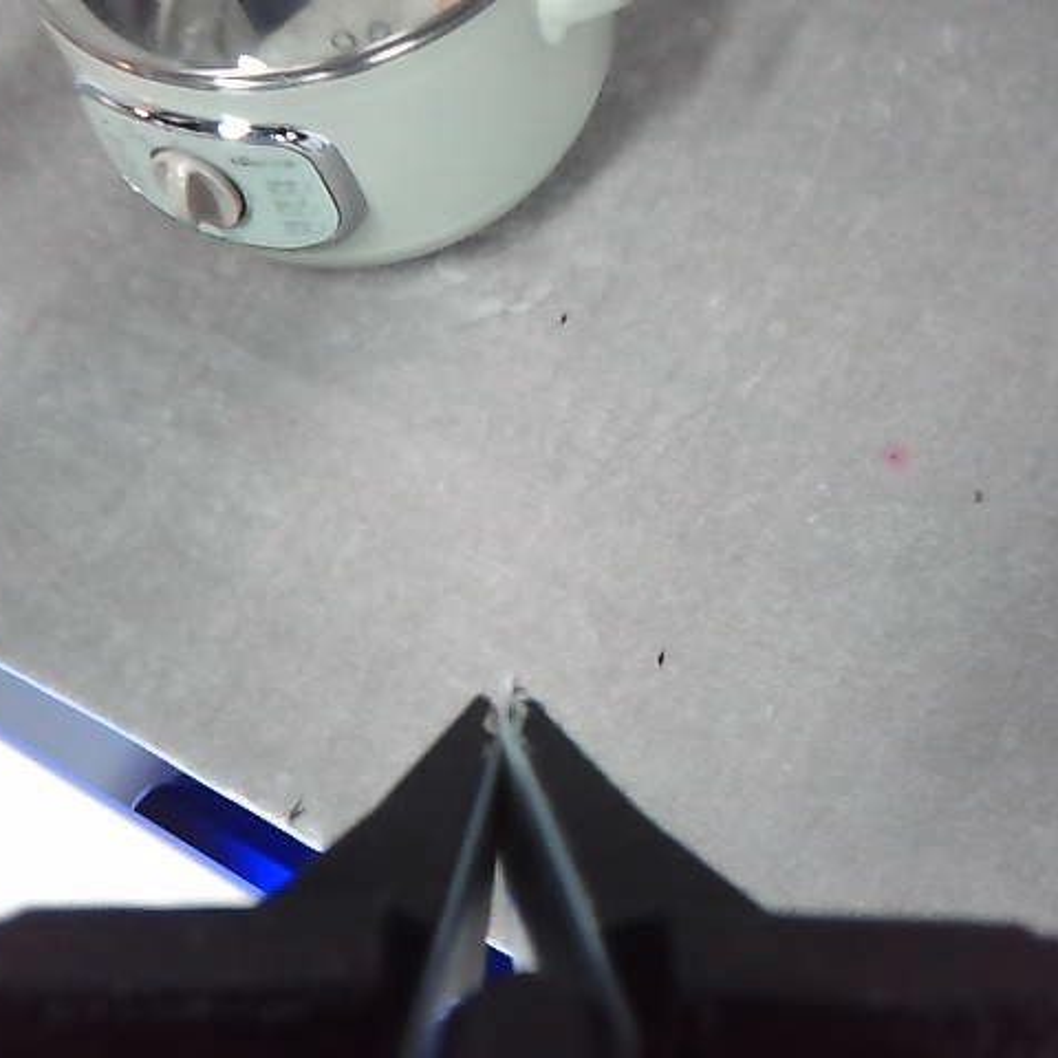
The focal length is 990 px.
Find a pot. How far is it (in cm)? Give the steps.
Location: (386, 153)
Opposite edges: (95, 134), (580, 134)
Size in the image = 580 - 95 = 485 px
Real size ≈ 20.8 cm
Distance from the camera = focal length × real size / size in the image = 990 × 20.8 / 485 = 42.5 cm
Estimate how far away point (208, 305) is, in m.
0.482
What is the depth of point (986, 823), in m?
0.374
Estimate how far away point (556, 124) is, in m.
0.434
